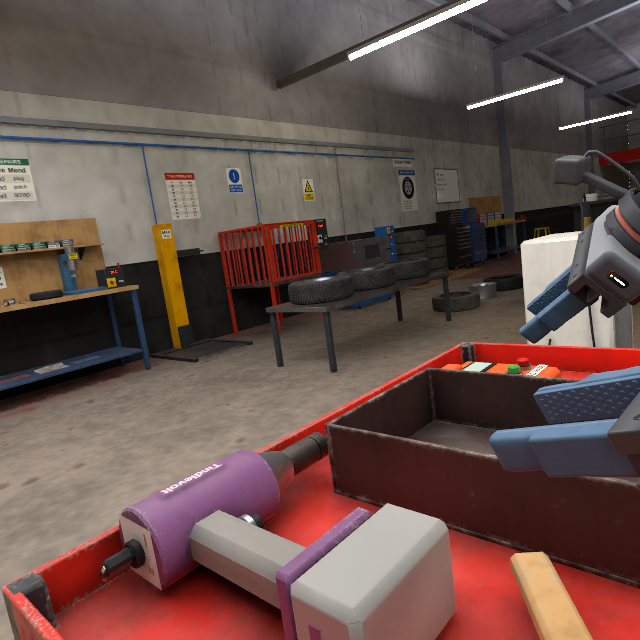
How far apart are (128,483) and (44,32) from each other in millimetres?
4772

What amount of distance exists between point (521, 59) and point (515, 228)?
201.56 inches

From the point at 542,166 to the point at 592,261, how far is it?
57.298 feet

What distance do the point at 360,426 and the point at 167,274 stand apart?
5559 mm

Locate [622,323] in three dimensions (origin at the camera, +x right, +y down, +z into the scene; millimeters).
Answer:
(1346, 16, 2223)

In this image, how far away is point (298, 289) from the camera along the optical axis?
13.890ft

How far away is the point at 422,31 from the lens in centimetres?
1033.6

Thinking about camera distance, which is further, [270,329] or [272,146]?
[272,146]

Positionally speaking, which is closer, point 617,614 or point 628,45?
point 617,614

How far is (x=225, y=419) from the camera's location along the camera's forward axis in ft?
10.839

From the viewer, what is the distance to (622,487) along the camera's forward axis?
0.347 metres

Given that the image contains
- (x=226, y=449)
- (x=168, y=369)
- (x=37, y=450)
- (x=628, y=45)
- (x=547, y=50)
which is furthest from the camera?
(x=628, y=45)

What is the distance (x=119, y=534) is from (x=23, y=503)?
2.497m

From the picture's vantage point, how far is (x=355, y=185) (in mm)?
8709

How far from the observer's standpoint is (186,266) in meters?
6.204

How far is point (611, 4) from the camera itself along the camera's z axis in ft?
36.440

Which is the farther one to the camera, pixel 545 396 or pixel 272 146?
pixel 272 146

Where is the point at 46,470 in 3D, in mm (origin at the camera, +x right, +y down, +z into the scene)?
(-1560, 859, 2850)

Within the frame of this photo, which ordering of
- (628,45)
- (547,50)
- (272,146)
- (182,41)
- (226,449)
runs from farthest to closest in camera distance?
(628,45) > (547,50) > (272,146) > (182,41) > (226,449)

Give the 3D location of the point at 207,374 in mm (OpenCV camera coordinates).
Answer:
(-1039, 504, 4615)

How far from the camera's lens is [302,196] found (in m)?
7.728

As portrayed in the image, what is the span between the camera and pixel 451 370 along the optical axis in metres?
0.662

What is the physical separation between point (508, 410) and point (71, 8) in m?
6.298
